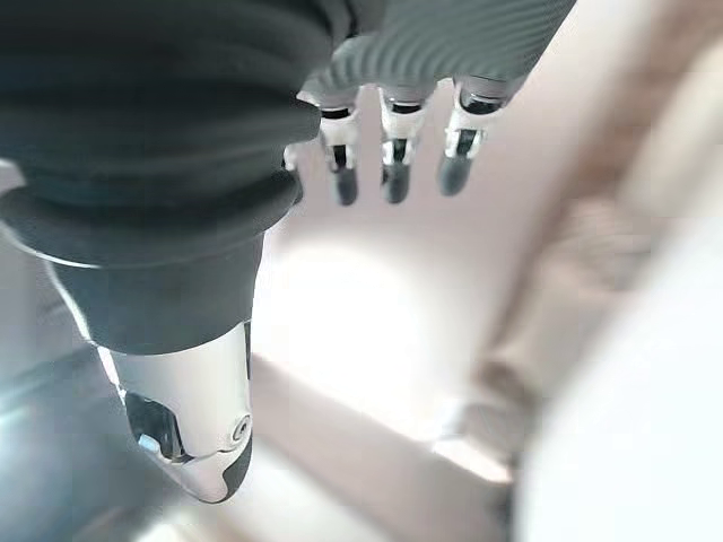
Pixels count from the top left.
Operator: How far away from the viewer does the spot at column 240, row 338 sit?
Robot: The spot at column 240, row 338 sits about 87 mm away.
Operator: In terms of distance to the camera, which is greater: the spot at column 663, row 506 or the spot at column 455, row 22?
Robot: The spot at column 663, row 506 is the farther one.
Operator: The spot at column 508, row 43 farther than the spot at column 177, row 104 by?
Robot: The spot at column 508, row 43 sits 36 mm further back.
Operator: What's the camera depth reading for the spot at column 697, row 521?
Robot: 529 mm or so.
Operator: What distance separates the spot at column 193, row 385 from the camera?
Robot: 89 mm.
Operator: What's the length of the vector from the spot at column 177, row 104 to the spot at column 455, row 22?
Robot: approx 60 mm
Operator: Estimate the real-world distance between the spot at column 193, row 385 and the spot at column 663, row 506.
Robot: Somewhere around 859 mm.
